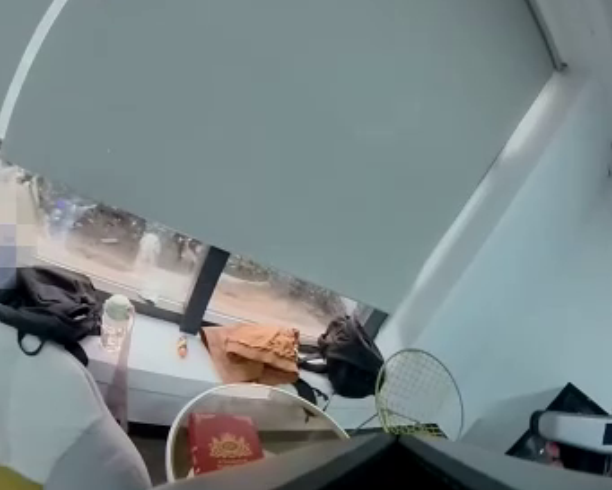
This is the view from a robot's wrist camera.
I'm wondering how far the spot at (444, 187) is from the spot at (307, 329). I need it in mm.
Around 1076 mm, point to point.
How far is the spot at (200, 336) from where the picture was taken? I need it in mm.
Its depth is about 1102 mm.
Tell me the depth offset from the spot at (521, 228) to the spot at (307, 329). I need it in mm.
The spot at (307, 329) is 389 mm farther back.
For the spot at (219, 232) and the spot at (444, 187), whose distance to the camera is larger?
the spot at (444, 187)
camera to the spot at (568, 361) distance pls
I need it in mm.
I'd estimate 1045 mm.
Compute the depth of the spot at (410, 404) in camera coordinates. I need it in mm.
Estimated at 1284 mm.
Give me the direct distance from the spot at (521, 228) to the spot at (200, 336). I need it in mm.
1646 mm
